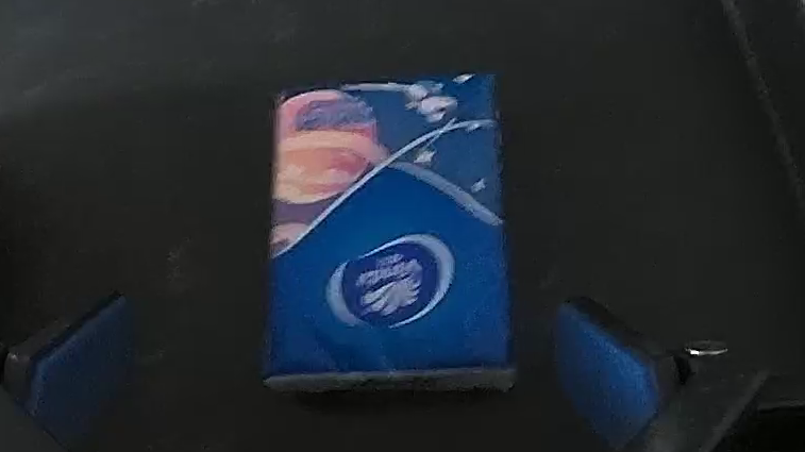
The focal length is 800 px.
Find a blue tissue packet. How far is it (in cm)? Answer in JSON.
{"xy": [387, 229], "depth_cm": 15.6}
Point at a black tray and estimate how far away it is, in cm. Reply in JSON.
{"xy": [757, 9], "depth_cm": 17.6}
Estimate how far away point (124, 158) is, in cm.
20.2
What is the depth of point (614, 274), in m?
0.162
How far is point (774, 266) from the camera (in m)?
0.155
